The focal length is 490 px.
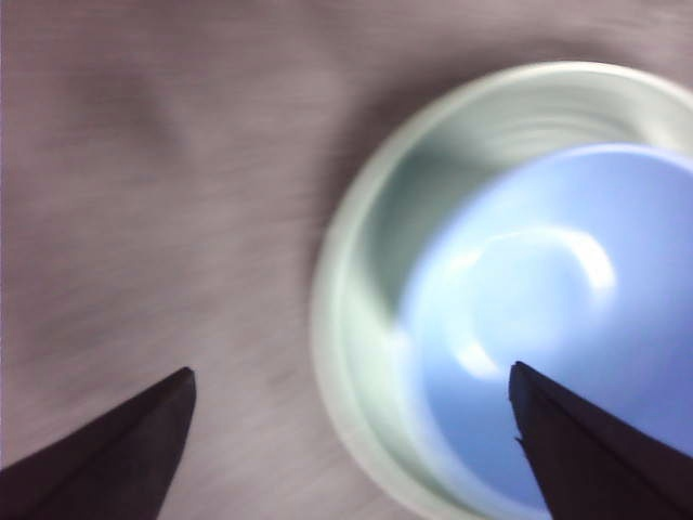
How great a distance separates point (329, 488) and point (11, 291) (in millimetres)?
162

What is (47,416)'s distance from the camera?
213mm

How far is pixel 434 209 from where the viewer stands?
0.21m

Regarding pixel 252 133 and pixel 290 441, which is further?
pixel 290 441

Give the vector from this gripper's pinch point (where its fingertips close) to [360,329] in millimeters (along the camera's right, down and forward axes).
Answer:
(1, 0, 83)

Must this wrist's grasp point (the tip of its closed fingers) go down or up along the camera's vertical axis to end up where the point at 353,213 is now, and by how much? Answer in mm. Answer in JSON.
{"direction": "up", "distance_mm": 48}

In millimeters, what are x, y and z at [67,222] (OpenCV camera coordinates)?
(-115, -15, 197)

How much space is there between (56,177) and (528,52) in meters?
0.20

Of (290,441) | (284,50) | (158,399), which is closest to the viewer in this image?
(158,399)

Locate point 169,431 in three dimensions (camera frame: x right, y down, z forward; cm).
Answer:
(-4.0, 3.7, 10.7)

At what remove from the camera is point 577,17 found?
0.661 feet

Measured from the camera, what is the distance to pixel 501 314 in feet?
0.71

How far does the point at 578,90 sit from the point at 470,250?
75mm

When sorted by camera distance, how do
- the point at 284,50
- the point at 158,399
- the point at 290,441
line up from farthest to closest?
the point at 290,441, the point at 284,50, the point at 158,399

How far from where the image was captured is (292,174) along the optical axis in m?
0.20

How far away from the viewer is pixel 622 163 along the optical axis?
16.8cm

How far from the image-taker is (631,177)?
0.17 metres

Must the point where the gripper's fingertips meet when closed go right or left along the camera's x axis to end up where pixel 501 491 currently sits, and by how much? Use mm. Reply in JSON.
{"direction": "right", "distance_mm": 53}

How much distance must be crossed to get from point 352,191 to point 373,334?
6.1 centimetres

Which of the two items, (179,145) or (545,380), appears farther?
(179,145)

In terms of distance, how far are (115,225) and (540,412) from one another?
0.566 ft

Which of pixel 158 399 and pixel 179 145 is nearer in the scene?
pixel 158 399

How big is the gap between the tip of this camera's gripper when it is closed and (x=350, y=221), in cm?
8.1

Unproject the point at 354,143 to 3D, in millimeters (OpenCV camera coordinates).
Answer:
(0, -48, 202)

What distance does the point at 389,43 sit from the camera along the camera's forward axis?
19.6cm

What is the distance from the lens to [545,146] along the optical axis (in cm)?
20.6
